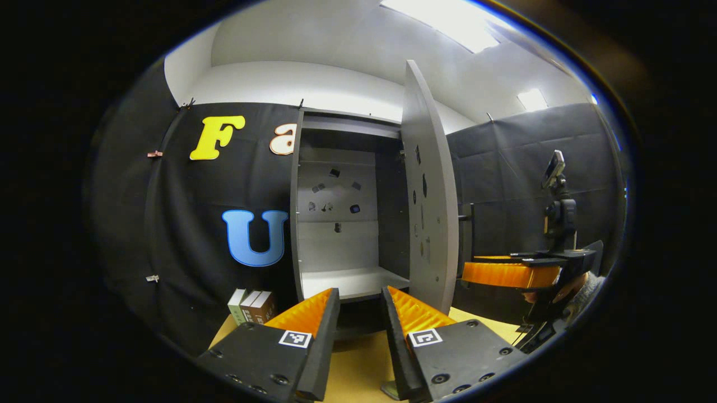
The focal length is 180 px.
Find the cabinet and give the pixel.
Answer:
[347,196]

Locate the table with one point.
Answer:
(358, 364)

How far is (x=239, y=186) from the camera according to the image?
535 mm

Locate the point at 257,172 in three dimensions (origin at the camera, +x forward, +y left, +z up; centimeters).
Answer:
(56.0, 35.5, 12.7)

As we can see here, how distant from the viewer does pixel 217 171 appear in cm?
50.7

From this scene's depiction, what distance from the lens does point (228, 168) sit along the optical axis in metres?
0.524

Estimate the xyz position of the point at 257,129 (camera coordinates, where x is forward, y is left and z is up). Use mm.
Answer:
(569, 393, 335)

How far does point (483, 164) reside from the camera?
0.687 metres

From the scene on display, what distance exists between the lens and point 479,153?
2.290ft

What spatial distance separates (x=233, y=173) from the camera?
53.1 cm

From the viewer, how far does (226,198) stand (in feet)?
1.686

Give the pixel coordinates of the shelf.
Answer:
[349,281]

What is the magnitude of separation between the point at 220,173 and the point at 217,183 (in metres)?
0.046

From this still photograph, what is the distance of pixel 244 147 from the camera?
55.0 cm
